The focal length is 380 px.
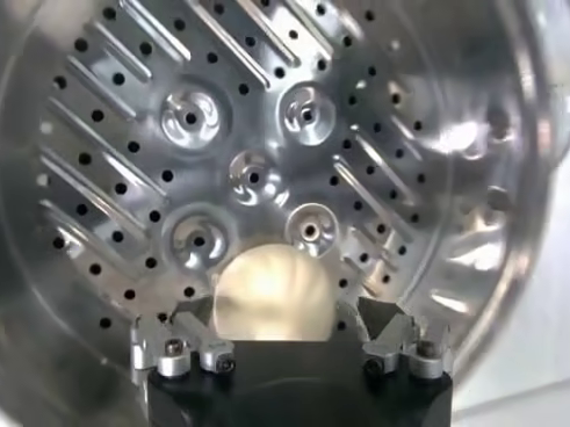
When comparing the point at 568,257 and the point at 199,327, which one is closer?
the point at 199,327

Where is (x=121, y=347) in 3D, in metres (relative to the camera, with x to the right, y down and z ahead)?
(-0.096, 0.079, 0.218)

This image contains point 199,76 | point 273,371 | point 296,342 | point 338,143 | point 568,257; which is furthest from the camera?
point 568,257

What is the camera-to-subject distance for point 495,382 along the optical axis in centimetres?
51.7

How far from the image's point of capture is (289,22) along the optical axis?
0.747 ft

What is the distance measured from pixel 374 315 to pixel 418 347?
42mm

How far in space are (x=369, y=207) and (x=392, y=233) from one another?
0.026m

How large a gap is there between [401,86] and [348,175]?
68 millimetres

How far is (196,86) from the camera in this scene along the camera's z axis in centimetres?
21.4

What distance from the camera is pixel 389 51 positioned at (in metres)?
0.247

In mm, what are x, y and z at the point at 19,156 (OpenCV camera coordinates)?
(-135, -29, 186)

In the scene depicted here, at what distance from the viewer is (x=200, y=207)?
22.5 centimetres

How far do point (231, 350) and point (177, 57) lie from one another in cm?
15.9

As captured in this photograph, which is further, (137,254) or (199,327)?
(137,254)

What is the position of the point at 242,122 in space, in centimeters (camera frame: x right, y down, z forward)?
(-2.6, -5.4, 22.5)

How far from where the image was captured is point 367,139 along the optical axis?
254mm

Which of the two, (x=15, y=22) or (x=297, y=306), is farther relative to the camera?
(x=297, y=306)

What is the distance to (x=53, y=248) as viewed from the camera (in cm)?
20.0

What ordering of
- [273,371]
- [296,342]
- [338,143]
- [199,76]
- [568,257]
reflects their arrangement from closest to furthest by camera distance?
[273,371], [296,342], [199,76], [338,143], [568,257]

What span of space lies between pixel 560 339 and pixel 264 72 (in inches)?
22.31

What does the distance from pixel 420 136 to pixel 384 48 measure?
0.063 m

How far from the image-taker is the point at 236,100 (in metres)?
0.223

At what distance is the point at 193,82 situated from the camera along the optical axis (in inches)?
8.41
